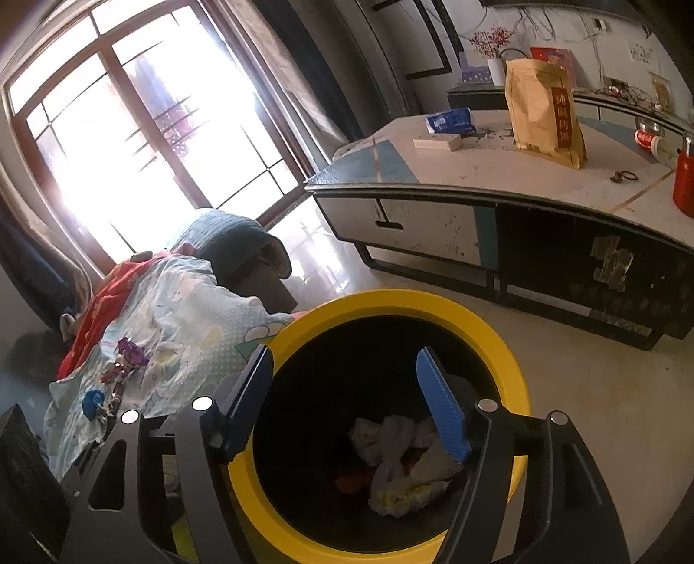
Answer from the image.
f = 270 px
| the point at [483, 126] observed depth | 71 cm |
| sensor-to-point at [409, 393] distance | 33 cm |
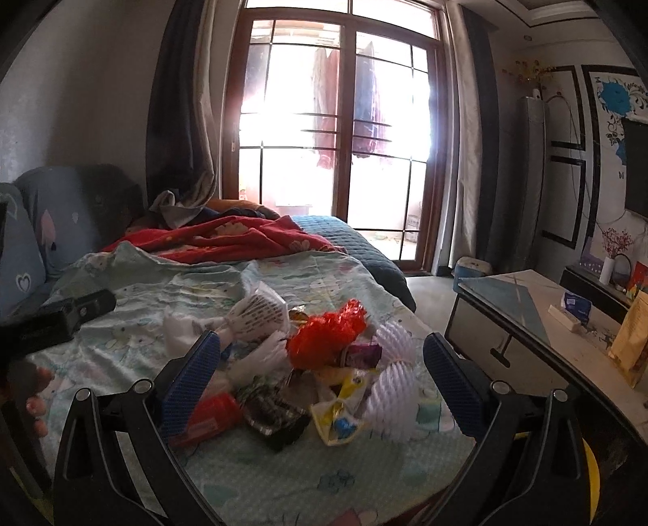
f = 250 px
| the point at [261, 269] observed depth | 55 cm |
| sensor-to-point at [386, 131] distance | 172 cm |
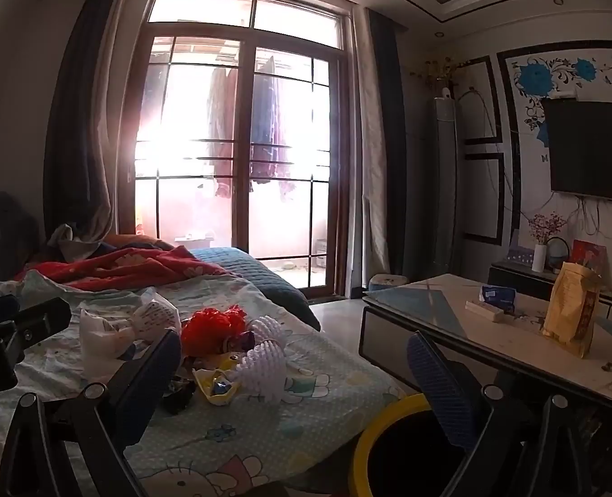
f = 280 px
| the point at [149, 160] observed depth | 158 cm |
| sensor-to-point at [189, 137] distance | 169 cm |
